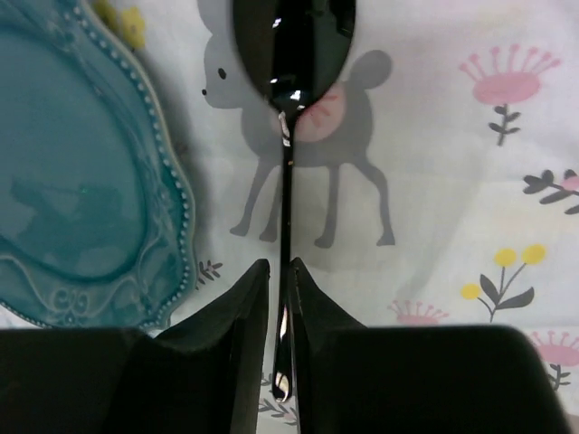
The distance of the point at (318,34) from the plate located at (81,181) is about 13.4cm.
The point at (38,55) lies at a distance from the point at (19,30) of about 1.0cm.
The 3D distance between the point at (517,315) and the point at (412,271) comes to 4.4cm.
Comparing how far the plate located at (81,181) and the point at (397,35) are from the camera, the nearer is the point at (397,35).
The point at (397,35) and the point at (274,72) are 4.2cm apart.
